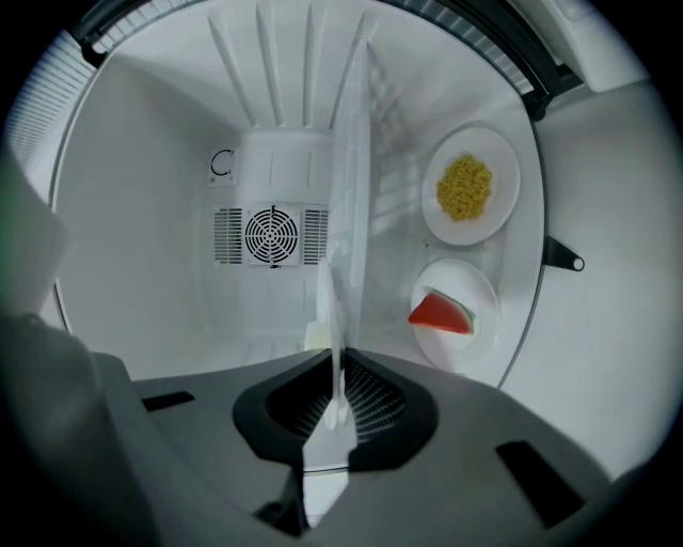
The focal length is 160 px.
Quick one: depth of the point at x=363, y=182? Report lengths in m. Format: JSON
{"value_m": 0.090}
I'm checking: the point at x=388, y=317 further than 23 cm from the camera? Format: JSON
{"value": true}
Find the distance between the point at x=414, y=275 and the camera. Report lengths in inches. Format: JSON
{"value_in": 11.5}
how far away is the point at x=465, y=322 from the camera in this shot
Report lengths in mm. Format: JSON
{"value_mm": 151}
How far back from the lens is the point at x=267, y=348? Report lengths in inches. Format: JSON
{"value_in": 9.2}
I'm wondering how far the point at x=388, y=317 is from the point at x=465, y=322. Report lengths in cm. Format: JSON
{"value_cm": 16.7}
